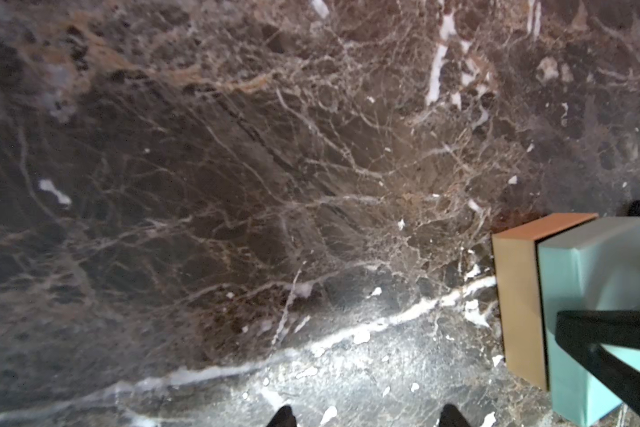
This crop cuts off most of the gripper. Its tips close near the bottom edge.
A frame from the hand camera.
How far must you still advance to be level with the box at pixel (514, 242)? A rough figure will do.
7 centimeters forward.
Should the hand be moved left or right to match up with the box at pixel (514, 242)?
Right.
